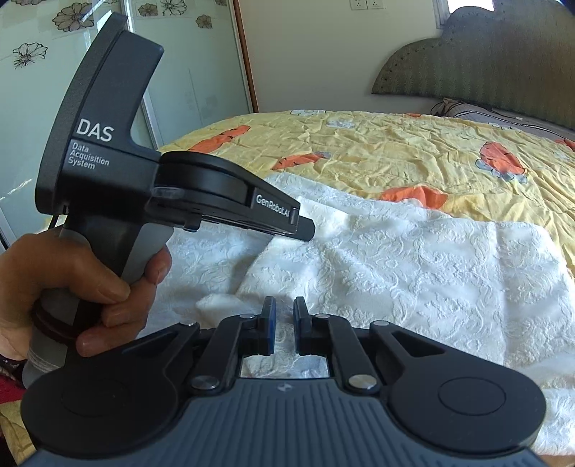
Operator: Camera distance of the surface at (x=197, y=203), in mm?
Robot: 94 millimetres
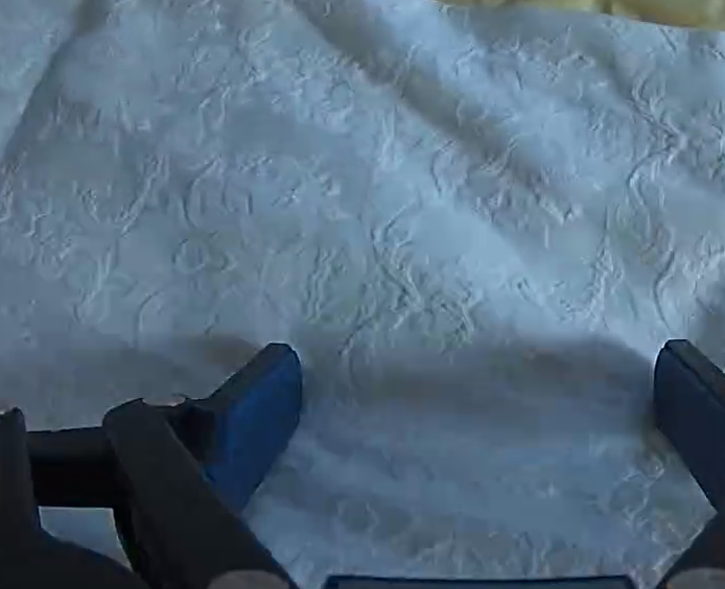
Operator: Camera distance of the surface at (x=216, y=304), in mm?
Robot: 169 millimetres
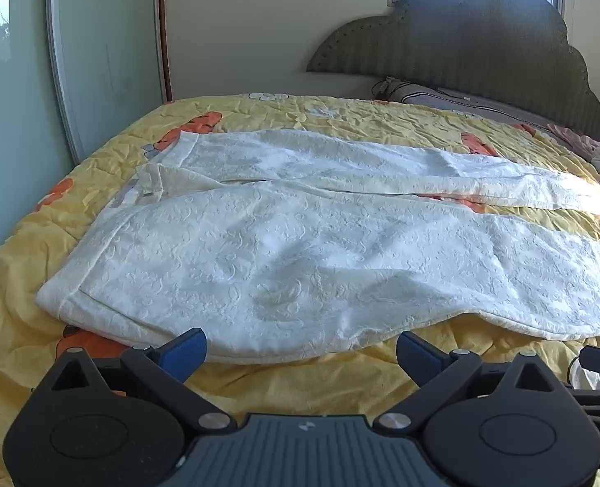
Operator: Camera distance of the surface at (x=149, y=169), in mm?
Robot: 340 millimetres
